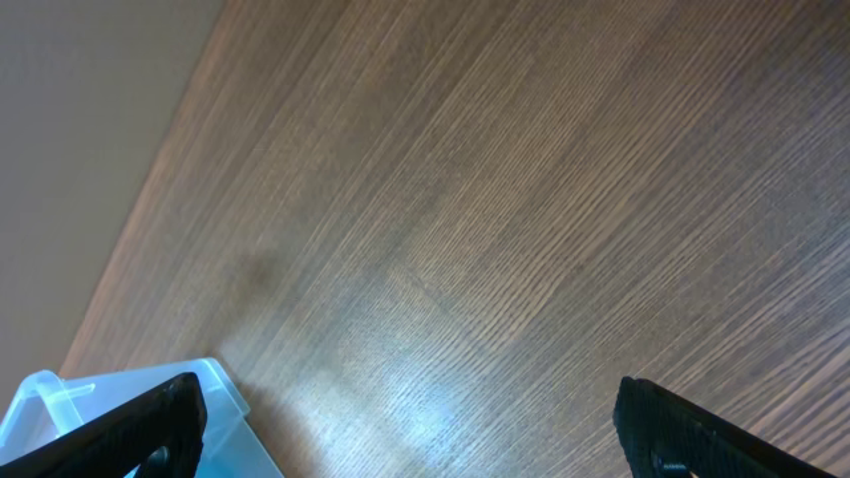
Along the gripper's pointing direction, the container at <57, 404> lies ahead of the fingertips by 137 mm.
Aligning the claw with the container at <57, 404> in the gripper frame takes 241 mm to the left and 147 mm down.
